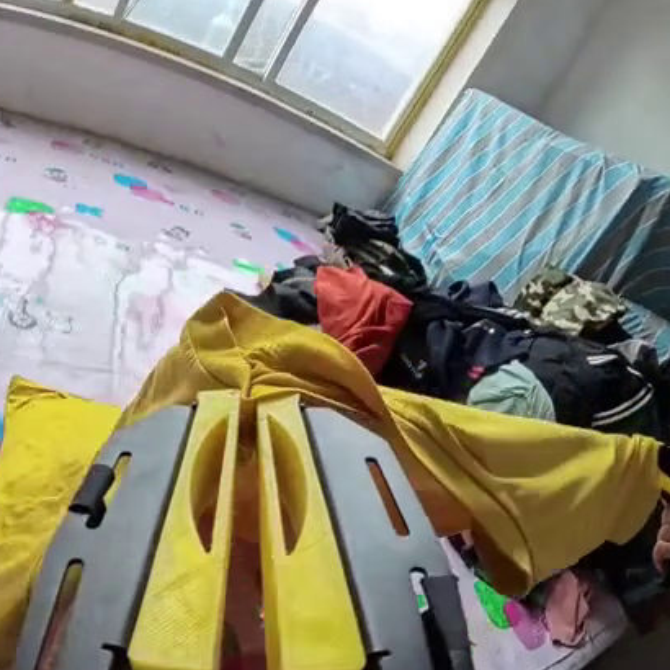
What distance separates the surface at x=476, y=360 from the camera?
approx. 113.4 centimeters
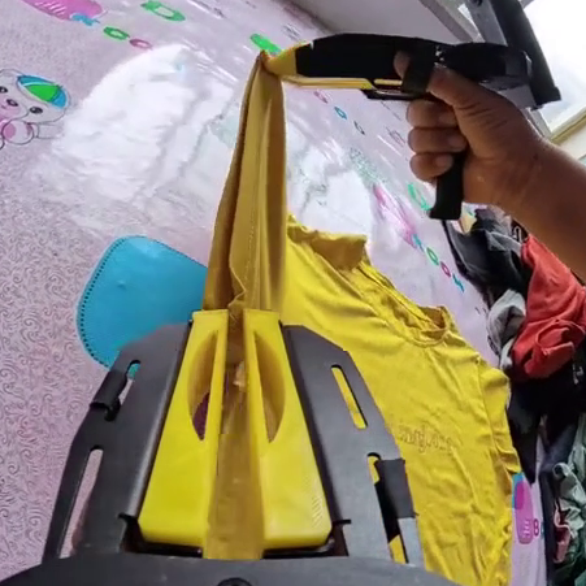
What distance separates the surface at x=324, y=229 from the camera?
approx. 46.5 centimeters
